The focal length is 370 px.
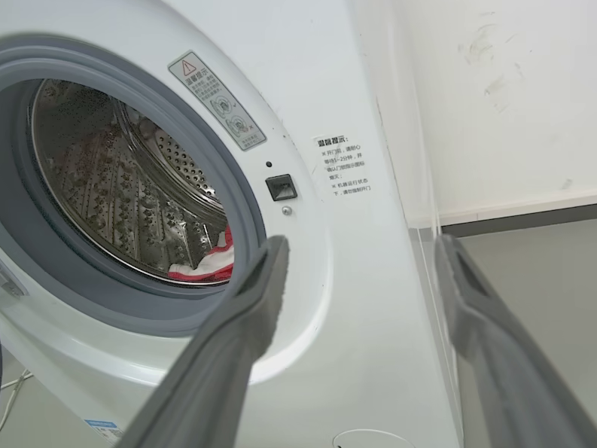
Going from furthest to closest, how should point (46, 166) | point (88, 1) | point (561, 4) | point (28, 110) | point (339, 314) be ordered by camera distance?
1. point (561, 4)
2. point (46, 166)
3. point (28, 110)
4. point (339, 314)
5. point (88, 1)

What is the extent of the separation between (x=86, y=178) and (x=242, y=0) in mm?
577

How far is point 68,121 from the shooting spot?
60.1 cm

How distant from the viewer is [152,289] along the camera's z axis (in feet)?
1.79

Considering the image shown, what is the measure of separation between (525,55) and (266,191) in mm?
658

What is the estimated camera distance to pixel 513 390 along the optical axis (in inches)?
2.40

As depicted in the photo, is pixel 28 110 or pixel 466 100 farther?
pixel 466 100

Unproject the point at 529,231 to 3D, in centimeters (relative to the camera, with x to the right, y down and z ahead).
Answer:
(56.8, 1.8, 83.8)

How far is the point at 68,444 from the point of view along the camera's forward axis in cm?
84.0

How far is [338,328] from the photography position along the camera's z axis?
1.203 ft

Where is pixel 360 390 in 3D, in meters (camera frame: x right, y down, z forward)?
(0.070, 0.191, 0.417)

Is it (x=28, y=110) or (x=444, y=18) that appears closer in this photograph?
(x=28, y=110)

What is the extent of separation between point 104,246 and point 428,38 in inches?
27.07

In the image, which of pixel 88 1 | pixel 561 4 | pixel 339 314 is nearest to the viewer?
pixel 88 1

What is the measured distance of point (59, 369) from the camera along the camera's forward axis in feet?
1.86

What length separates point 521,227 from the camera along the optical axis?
0.86m

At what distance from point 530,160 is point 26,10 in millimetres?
863

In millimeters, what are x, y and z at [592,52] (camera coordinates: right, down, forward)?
(560, -333, 623)

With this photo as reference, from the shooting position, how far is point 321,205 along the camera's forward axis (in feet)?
0.97

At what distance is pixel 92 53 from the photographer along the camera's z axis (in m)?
0.30

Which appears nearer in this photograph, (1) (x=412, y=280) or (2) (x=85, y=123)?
(1) (x=412, y=280)

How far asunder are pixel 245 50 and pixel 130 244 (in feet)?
1.84

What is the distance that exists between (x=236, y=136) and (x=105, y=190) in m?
0.51
